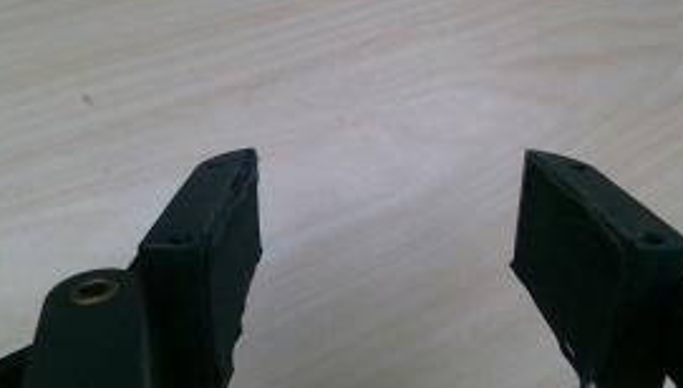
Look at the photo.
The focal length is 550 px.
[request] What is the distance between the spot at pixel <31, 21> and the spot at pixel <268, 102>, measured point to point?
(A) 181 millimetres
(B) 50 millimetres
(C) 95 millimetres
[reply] (C)
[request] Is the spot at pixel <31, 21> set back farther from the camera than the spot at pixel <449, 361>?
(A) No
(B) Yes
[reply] (B)
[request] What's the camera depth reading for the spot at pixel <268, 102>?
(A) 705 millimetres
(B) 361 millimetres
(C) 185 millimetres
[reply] (C)
